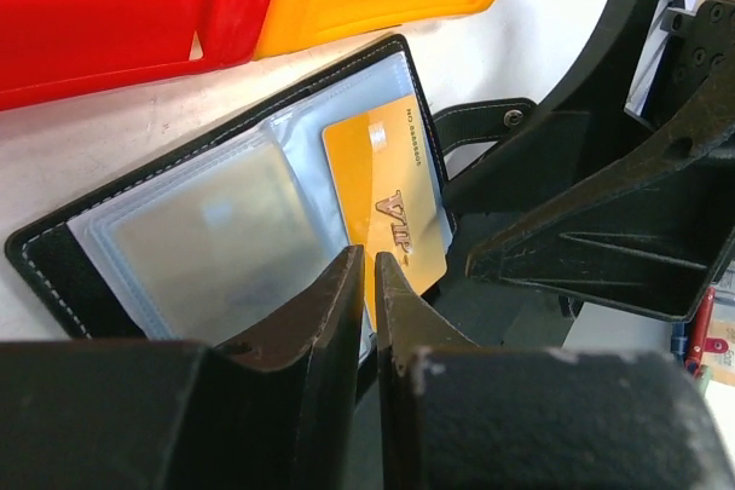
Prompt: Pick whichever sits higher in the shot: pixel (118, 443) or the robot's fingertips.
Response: the robot's fingertips

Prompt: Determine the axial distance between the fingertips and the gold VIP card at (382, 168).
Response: roughly 5 centimetres

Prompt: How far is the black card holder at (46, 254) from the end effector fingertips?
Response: roughly 8 centimetres

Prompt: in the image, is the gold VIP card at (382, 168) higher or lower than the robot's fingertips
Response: higher

